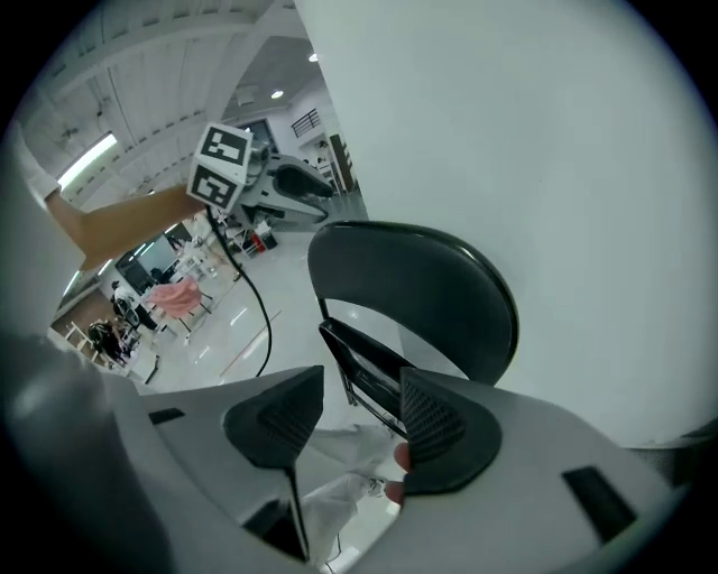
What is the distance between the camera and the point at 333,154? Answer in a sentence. The point at 333,154 has a depth from the camera of 308 cm.
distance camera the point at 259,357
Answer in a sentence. From the lens, the point at 259,357 is about 133 cm away.
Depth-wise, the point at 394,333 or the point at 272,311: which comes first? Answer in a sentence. Between the point at 272,311 and the point at 394,333, the nearer to the camera turns out to be the point at 394,333.
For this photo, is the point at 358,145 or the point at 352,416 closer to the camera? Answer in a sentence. Of the point at 358,145 and the point at 352,416, the shallower in depth is the point at 358,145.
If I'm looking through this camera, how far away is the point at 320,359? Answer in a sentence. The estimated depth of the point at 320,359 from the camera is 118 cm.
